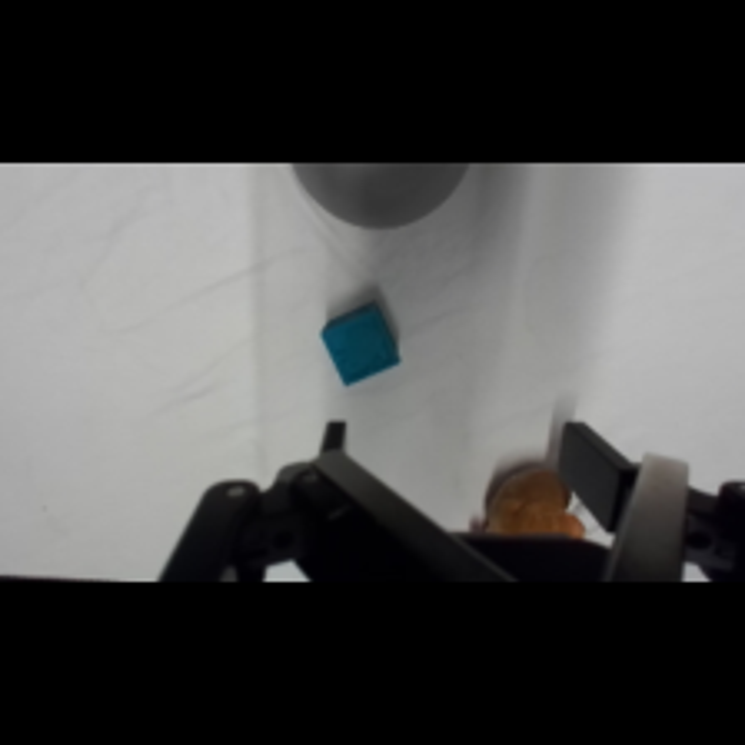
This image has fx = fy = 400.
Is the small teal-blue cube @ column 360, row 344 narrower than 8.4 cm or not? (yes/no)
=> yes
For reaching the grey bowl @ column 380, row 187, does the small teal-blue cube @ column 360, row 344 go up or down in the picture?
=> up
